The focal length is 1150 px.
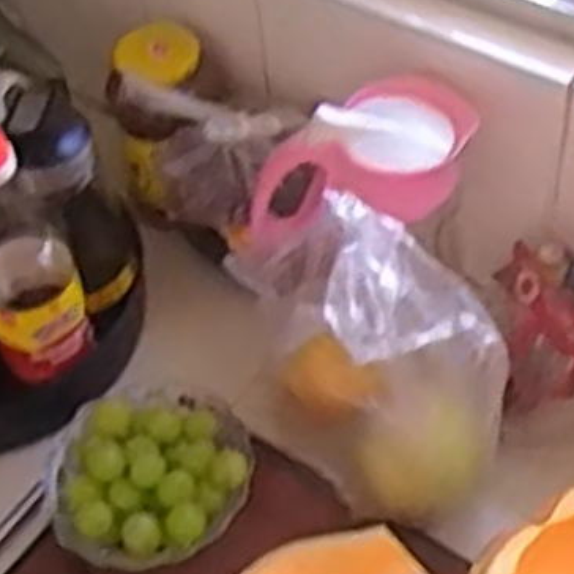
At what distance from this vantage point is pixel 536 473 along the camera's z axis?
2.739 ft

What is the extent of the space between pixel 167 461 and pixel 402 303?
0.217 metres

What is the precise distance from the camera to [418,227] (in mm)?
774

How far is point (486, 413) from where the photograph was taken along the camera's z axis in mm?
711

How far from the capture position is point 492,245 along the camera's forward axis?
0.859m

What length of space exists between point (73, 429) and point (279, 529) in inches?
6.13

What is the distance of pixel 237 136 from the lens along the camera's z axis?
2.752 ft

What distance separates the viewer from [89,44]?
3.142 ft

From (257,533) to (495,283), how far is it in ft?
0.852

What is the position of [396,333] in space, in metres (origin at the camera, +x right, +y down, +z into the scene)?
(0.060, 0.025, 0.630)

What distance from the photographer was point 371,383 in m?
0.770

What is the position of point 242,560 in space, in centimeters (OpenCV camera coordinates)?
(-2.8, 17.3, 75.1)

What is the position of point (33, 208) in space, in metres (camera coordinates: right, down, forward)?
(-0.173, -0.054, 0.789)

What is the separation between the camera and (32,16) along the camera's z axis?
96.9 cm

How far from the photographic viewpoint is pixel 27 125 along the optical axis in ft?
2.509
